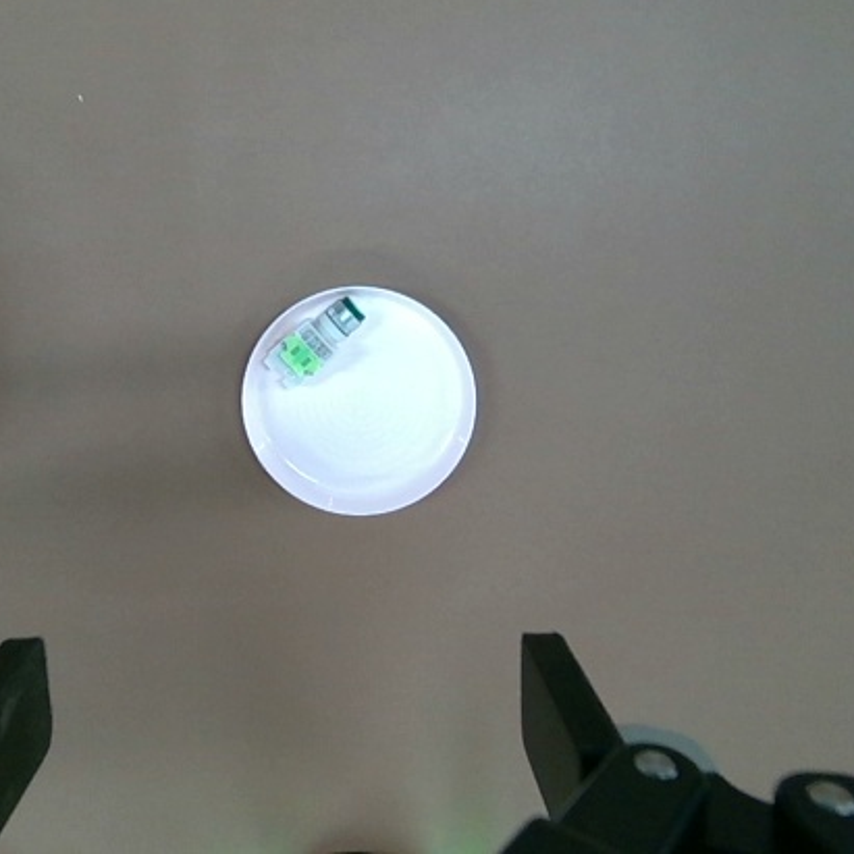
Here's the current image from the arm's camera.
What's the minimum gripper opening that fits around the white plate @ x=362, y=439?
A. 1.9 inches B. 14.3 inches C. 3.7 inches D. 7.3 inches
D
